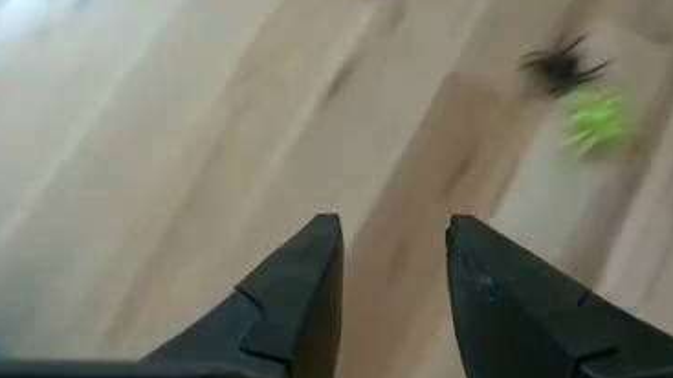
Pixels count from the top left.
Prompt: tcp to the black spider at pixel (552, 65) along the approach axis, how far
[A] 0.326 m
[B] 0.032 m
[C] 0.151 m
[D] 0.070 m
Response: [C]

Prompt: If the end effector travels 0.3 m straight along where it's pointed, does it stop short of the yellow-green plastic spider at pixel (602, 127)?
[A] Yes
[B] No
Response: [B]

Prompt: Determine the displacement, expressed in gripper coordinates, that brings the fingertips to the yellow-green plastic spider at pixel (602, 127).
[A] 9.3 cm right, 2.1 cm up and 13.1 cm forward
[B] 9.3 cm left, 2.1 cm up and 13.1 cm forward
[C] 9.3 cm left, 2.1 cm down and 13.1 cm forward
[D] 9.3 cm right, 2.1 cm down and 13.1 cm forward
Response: [D]

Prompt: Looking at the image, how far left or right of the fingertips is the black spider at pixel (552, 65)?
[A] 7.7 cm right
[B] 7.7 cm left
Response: [A]

